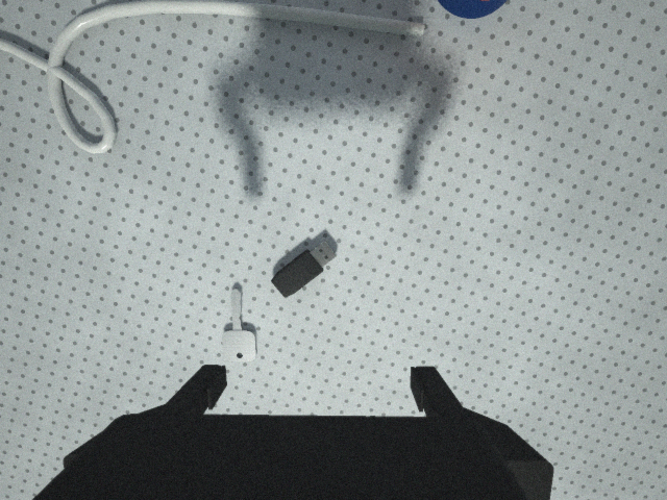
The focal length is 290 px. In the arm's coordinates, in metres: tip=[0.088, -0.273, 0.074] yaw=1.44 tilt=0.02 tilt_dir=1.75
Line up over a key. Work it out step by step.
Key: at (239, 334)
Spot straight below the gripper: (323, 314)
Error right in the picture ~ -0.055 m
Error up in the picture ~ -0.012 m
Picture right, in the arm's axes = (cos(yaw), sin(yaw)) = (cos(1.44), sin(1.44)) = (0.130, 0.991)
Picture up, in the arm's axes = (-sin(yaw), cos(yaw)) = (-0.991, 0.130)
Move = error right * picture right + error up * picture up = -0.055 * (0.130, 0.991) + (-0.012) * (-0.991, 0.130) = (0.005, -0.056) m
Target = tip + move = (0.088, -0.273) + (0.005, -0.056) = (0.093, -0.329) m
Length of the move = sqrt(0.005**2 + (-0.056)**2) = 0.056 m
Lined up to begin with (within 0.02 m)? 0.056 >= 0.02, so no
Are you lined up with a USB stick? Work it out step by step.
USB stick: at (302, 269)
Spot straight below the gripper: (323, 314)
Error right in the picture ~ -0.012 m
Error up in the picture ~ 0.031 m
Picture right, in the arm's axes = (cos(yaw), sin(yaw)) = (cos(1.44), sin(1.44)) = (0.130, 0.991)
Picture up, in the arm's axes = (-sin(yaw), cos(yaw)) = (-0.991, 0.130)
Move = error right * picture right + error up * picture up = -0.012 * (0.130, 0.991) + 0.031 * (-0.991, 0.130) = (-0.032, -0.008) m
Target = tip + move = (0.088, -0.273) + (-0.032, -0.008) = (0.056, -0.281) m
Length of the move = sqrt((-0.032)**2 + (-0.008)**2) = 0.033 m
Lined up (within 0.02 m)? 0.033 >= 0.02, so no
